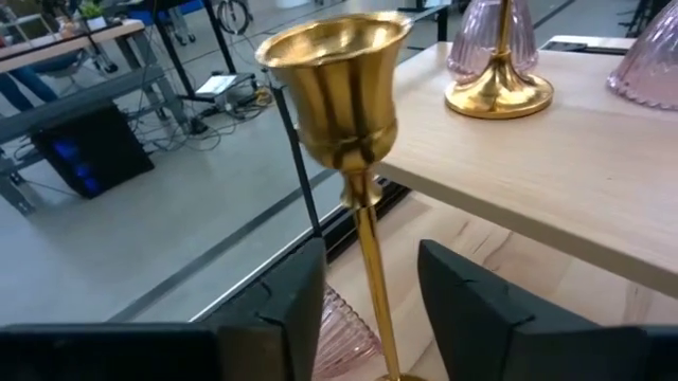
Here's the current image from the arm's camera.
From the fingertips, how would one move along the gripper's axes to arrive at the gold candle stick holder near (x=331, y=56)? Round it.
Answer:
0.01 m to the left / 0.06 m up / 0.03 m back
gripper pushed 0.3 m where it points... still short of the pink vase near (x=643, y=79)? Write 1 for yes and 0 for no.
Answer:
0
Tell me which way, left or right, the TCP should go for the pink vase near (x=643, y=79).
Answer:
right
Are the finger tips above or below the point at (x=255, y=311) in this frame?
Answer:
above
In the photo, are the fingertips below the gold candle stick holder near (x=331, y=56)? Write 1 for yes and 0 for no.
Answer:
1
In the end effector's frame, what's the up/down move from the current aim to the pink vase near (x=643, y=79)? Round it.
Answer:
0.05 m up
